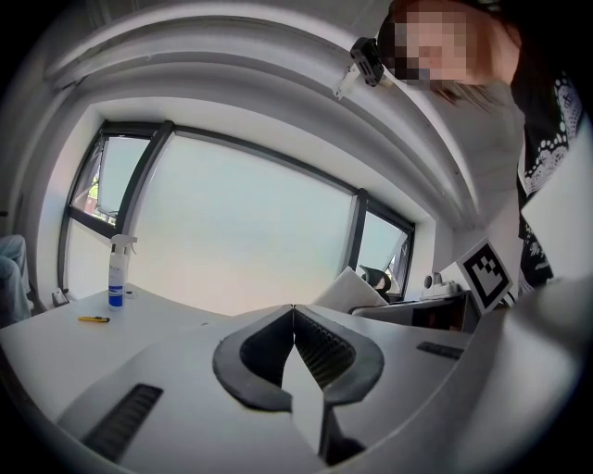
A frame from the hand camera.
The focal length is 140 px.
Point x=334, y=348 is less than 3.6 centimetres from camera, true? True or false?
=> false
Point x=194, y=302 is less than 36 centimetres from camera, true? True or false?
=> false
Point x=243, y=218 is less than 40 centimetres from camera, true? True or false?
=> false
